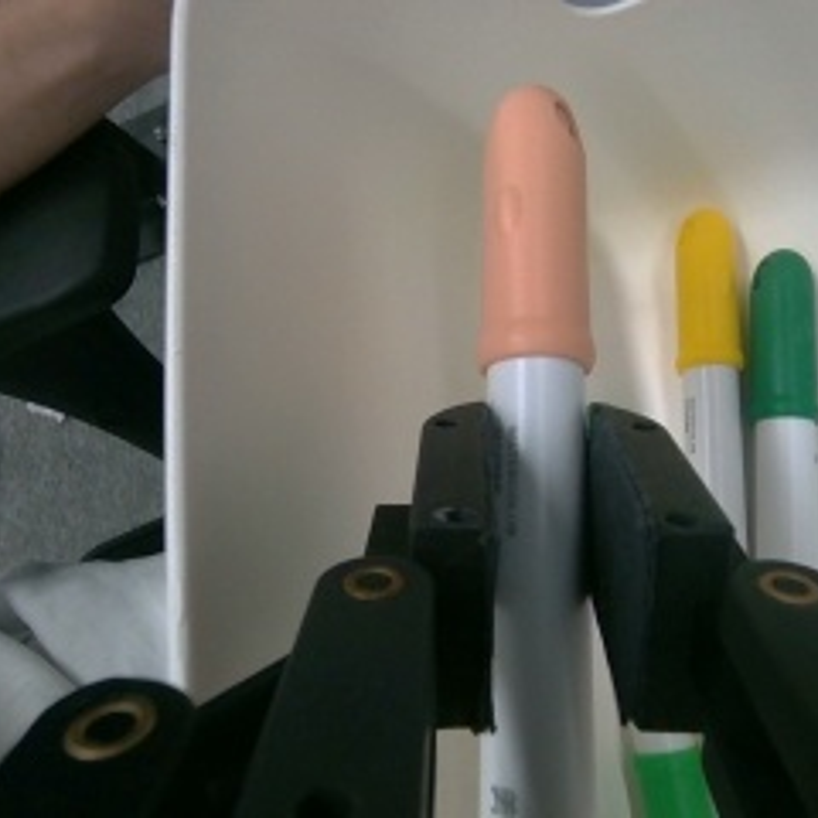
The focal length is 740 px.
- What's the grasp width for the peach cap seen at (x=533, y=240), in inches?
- Probably around 0.6 inches.
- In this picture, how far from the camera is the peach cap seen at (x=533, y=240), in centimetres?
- Maybe 10.3 centimetres.
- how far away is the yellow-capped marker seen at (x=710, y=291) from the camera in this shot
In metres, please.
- Maybe 0.192 metres.
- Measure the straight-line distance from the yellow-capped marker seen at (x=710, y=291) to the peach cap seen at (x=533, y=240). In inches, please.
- They're about 4.1 inches apart.
